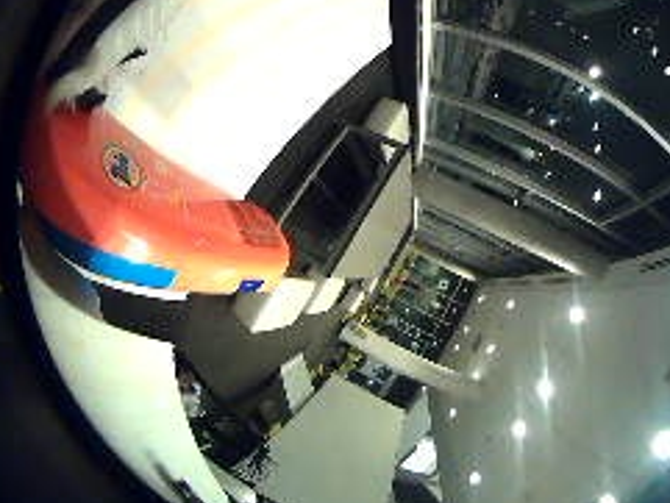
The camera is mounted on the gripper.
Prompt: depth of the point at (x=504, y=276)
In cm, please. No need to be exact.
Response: 572

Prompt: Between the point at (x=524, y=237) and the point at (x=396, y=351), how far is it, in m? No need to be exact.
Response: 4.09

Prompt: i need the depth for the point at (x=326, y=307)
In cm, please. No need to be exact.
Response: 276

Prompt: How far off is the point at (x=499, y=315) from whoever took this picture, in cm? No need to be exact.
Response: 495

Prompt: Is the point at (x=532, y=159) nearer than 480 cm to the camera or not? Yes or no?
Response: Yes.

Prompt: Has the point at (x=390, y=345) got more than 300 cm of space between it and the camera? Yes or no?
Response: Yes.

